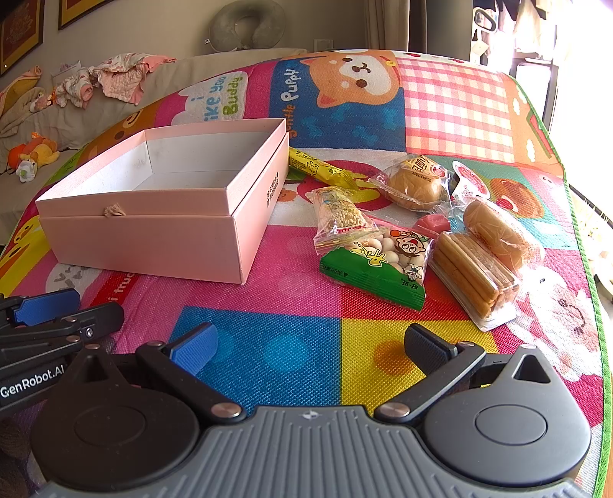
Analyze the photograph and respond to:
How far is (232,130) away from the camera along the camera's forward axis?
292mm

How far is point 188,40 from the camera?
0.899m

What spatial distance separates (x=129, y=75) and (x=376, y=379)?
133.6 centimetres

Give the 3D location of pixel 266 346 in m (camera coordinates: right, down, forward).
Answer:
(-0.024, 0.047, 0.149)

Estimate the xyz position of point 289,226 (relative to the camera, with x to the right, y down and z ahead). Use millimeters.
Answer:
(-18, -28, 241)

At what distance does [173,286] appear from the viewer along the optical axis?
182mm

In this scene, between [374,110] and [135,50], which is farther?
[135,50]

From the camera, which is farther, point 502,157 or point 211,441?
point 502,157

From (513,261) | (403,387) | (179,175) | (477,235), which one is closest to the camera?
(403,387)

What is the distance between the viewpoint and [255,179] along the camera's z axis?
191 millimetres

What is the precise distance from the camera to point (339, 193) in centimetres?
22.1

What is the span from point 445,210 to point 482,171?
0.207 m

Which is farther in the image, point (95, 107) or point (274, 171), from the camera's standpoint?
point (95, 107)

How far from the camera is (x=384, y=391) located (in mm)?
128

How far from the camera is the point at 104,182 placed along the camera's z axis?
23.1 centimetres

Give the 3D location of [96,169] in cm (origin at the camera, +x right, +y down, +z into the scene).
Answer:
(-21.5, -8.9, 21.7)

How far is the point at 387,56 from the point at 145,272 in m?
0.473

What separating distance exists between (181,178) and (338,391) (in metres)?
0.291

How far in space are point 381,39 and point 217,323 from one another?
2.838 ft

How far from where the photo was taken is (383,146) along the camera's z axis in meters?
0.375

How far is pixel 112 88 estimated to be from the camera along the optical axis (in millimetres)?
837

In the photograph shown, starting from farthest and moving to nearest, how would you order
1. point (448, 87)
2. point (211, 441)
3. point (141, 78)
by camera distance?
point (141, 78) → point (448, 87) → point (211, 441)

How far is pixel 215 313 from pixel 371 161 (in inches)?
11.35
